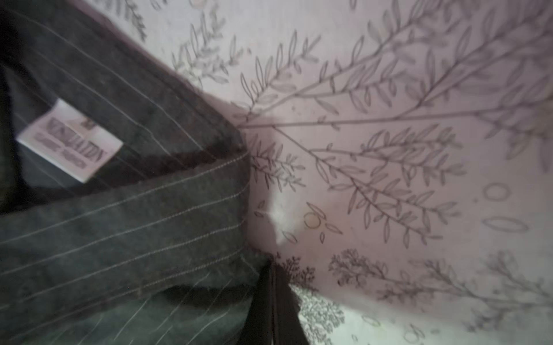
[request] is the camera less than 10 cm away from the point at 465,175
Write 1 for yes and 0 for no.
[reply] 1
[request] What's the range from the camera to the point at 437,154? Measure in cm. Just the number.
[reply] 6.7
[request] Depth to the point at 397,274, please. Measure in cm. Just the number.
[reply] 8.1
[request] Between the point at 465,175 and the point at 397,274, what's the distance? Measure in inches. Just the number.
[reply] 1.7
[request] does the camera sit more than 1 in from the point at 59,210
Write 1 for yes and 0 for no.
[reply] 1
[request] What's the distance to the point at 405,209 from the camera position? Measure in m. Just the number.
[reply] 0.074
